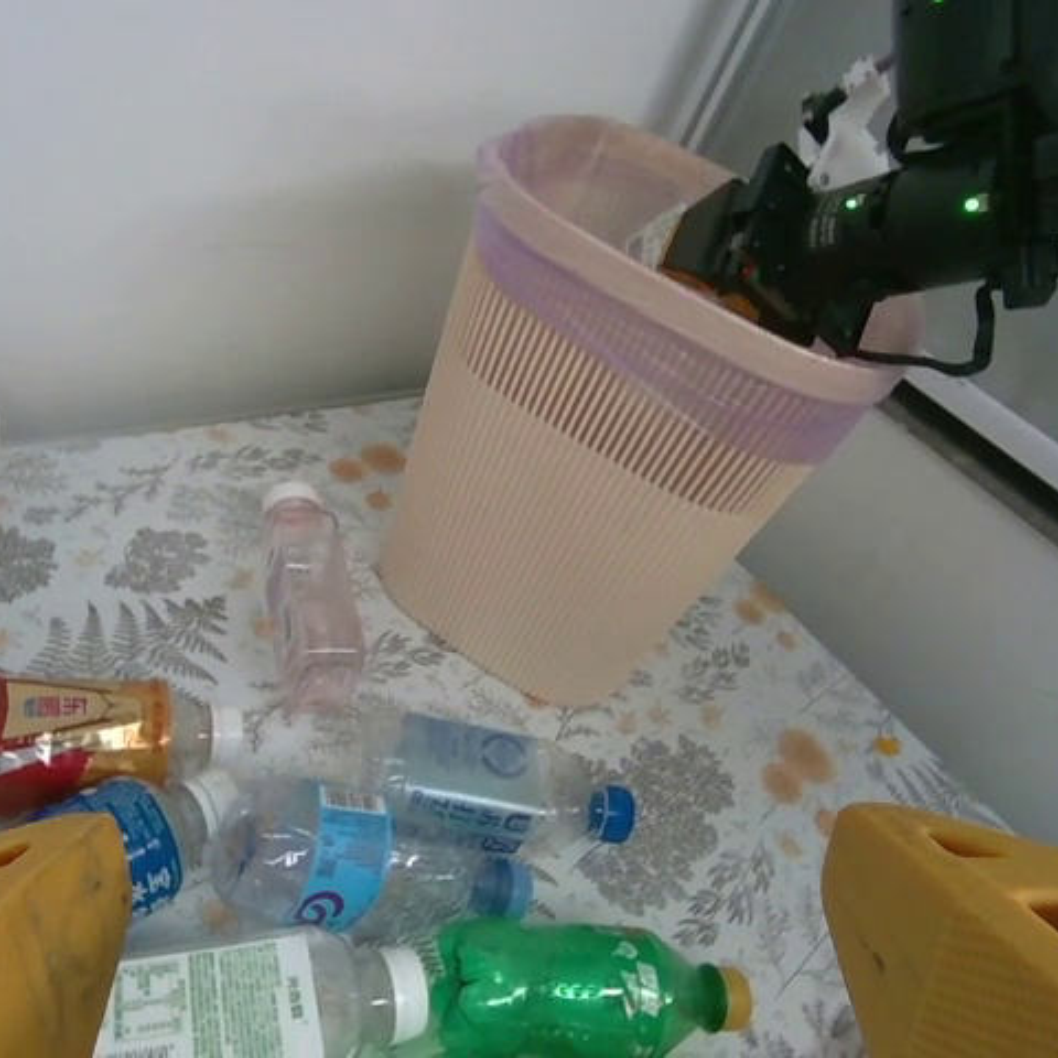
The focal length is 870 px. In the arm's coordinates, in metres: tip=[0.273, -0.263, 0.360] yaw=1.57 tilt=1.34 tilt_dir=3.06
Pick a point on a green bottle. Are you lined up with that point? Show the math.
Green bottle: pixel (523, 990)
Spot straight below the gripper: below the picture
Error right in the picture: about 0.124 m
Error up in the picture: about 0.119 m
Picture right, in the arm's axes = (cos(yaw), sin(yaw)) = (cos(1.57), sin(1.57)) = (0.001, 1.000)
Picture up, in the arm's axes = (-sin(yaw), cos(yaw)) = (-1.000, 0.001)
Move = error right * picture right + error up * picture up = 0.124 * (0.001, 1.000) + 0.119 * (-1.000, 0.001) = (-0.119, 0.124) m
Goal = tip + move = (0.273, -0.263) + (-0.119, 0.124) = (0.154, -0.139) m
Length of the move = sqrt((-0.119)^2 + 0.124^2) = 0.172 m
Lined up (within 0.02 m)? 0.172 >= 0.02, so no
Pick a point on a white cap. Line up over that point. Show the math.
White cap: pixel (402, 959)
Spot straight below the gripper: below the picture
Error right in the picture: about 0.069 m
Error up in the picture: about 0.129 m
Picture right, in the arm's axes = (cos(yaw), sin(yaw)) = (cos(1.57), sin(1.57)) = (0.001, 1.000)
Picture up, in the arm's axes = (-sin(yaw), cos(yaw)) = (-1.000, 0.001)
Move = error right * picture right + error up * picture up = 0.069 * (0.001, 1.000) + 0.129 * (-1.000, 0.001) = (-0.129, 0.069) m
Goal = tip + move = (0.273, -0.263) + (-0.129, 0.069) = (0.144, -0.194) m
Length of the move = sqrt((-0.129)^2 + 0.069^2) = 0.146 m
Lined up before moving (within 0.02 m)? 0.146 >= 0.02, so no
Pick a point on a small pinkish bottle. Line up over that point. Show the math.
Small pinkish bottle: pixel (318, 633)
Spot straight below the gripper: below the picture
Error right in the picture: about 0.004 m
Error up in the picture: about 0.288 m
Picture right, in the arm's axes = (cos(yaw), sin(yaw)) = (cos(1.57), sin(1.57)) = (0.001, 1.000)
Picture up, in the arm's axes = (-sin(yaw), cos(yaw)) = (-1.000, 0.001)
Move = error right * picture right + error up * picture up = 0.004 * (0.001, 1.000) + 0.288 * (-1.000, 0.001) = (-0.288, 0.004) m
Goal = tip + move = (0.273, -0.263) + (-0.288, 0.004) = (-0.015, -0.259) m
Length of the move = sqrt((-0.288)^2 + 0.004^2) = 0.288 m
Lined up before moving (within 0.02 m)? 0.288 >= 0.02, so no
